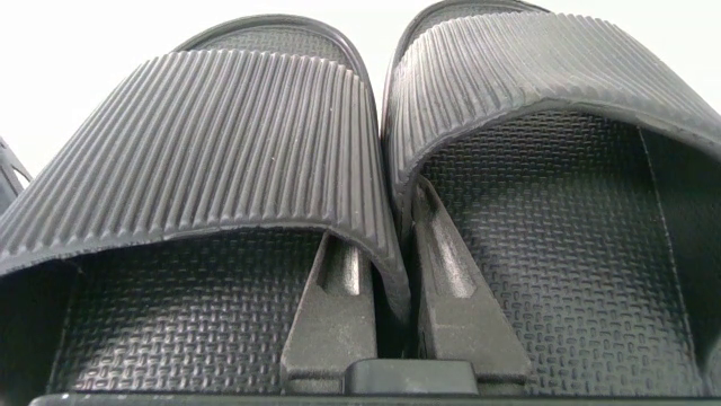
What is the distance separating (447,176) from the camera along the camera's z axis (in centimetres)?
11.8

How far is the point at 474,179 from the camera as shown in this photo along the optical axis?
0.119 meters

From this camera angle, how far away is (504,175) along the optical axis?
0.402 ft

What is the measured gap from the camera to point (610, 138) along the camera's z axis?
0.408ft

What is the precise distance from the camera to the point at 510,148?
12.9 cm

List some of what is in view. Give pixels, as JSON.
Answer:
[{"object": "black slippers", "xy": [259, 134]}]
